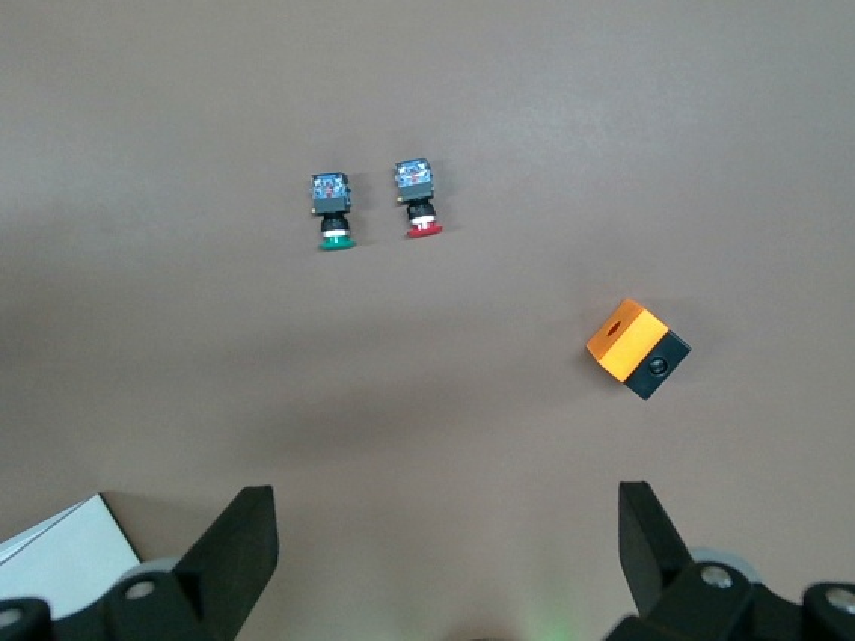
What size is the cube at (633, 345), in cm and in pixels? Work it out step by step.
True span ≈ 8.6 cm
Opposite edges: (606, 322), (668, 375)
Apparent span = √((668 − 606)² + (375 − 322)²) = 82 px
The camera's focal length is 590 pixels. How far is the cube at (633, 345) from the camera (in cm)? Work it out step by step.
Distance = focal length × true span ÷ apparent span = 590 × 8.6 ÷ 82 = 61.9 cm
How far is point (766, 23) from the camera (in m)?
0.615
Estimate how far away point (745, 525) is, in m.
0.694
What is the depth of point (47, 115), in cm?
62.1
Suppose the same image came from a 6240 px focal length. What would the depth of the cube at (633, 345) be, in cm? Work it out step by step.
Distance = focal length × true span ÷ apparent span = 6240 × 8.6 ÷ 82 = 654.4 cm
